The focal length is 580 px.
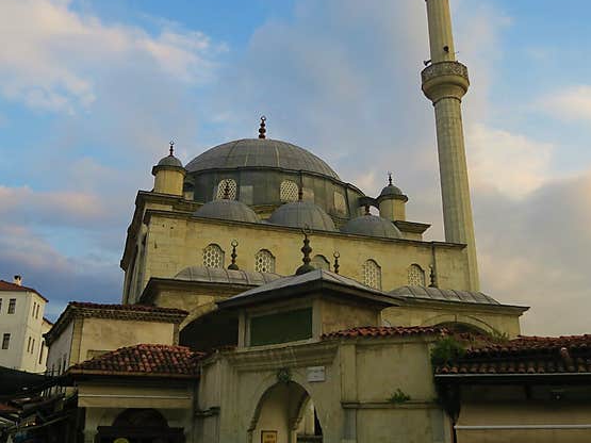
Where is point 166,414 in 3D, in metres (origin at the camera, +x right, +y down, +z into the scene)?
(-2.60, 3.90, 11.84)

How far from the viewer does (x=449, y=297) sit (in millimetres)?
22134

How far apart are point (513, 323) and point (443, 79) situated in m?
12.2

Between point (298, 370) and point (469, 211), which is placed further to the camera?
point (469, 211)

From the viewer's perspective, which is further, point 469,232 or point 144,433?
point 469,232

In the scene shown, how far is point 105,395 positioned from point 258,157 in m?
22.3

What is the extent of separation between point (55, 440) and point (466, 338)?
34.8ft

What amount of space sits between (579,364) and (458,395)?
1.63 meters

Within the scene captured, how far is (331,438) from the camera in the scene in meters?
9.17

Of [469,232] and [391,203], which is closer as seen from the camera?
[469,232]

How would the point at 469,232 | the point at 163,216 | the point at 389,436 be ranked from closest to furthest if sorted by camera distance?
the point at 389,436 → the point at 163,216 → the point at 469,232

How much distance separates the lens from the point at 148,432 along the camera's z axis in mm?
11630

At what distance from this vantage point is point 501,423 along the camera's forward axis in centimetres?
767

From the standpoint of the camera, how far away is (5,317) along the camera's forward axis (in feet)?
138

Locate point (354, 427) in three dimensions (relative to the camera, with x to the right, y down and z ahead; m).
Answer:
(0.90, 3.14, 8.93)

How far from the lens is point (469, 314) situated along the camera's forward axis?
22.1 meters

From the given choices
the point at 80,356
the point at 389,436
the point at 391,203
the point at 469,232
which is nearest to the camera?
the point at 389,436

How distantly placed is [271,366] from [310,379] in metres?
0.98

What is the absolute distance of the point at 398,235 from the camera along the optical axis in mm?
26513

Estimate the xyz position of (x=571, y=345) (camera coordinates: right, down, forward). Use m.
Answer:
(3.86, 1.73, 8.17)

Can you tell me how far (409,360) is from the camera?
344 inches

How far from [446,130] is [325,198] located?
733 cm

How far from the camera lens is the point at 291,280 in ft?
35.0
